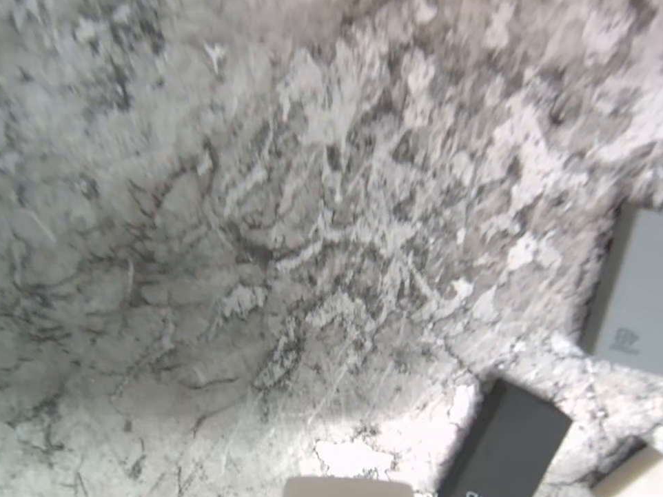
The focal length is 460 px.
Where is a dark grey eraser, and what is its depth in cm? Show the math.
Location: (513, 441)
Edge pixels: (464, 440), (541, 480)
Size in pixels = sqrt((541 - 464)**2 + (480 - 440)**2) = 87 px
Physical size ~ 2.6 cm
Distance from the camera = focal length * physical size / size in pixels = 460 * 2.6 / 87 = 13.7 cm
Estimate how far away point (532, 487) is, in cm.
14.6
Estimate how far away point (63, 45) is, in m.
0.143
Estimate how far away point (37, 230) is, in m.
0.150
